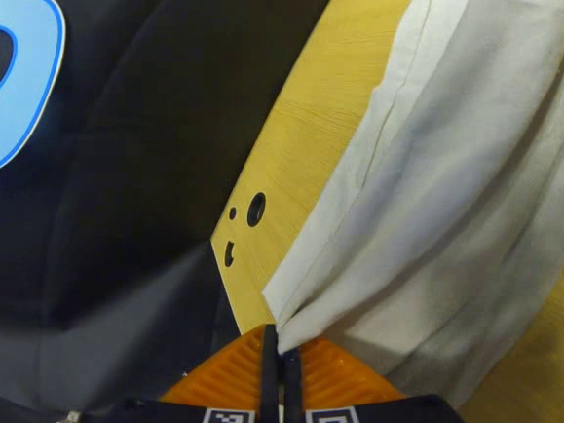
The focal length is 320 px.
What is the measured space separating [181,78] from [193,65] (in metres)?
0.029

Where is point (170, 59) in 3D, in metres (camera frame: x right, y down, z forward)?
(-0.166, -0.252, 0.390)

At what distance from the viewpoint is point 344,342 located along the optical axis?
121 millimetres

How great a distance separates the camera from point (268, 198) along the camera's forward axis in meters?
0.451

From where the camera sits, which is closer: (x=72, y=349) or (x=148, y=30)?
(x=148, y=30)

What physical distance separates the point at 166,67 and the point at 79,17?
165 mm

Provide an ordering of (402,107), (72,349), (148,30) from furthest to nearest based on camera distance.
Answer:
(72,349) → (148,30) → (402,107)

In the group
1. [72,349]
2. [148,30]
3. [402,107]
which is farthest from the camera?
[72,349]

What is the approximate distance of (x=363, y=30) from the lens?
0.347 metres

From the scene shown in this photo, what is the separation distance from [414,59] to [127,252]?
546 millimetres

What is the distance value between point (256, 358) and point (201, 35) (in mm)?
477

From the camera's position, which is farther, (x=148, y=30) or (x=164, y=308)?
(x=164, y=308)

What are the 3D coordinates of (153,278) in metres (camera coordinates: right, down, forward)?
(-0.248, 0.152, 0.559)

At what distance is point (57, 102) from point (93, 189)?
16.3 centimetres

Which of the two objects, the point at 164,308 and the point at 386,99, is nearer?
the point at 386,99

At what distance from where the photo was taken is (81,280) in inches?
18.43

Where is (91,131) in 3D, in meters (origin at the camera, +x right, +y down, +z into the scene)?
(-0.279, -0.126, 0.379)

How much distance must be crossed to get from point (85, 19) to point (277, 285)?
18.15 inches

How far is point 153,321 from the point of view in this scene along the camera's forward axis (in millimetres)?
558

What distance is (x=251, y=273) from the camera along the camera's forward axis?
41.8 cm

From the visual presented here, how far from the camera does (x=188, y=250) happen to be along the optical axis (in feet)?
1.959

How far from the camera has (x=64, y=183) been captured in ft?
1.280

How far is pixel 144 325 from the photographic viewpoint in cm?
54.7
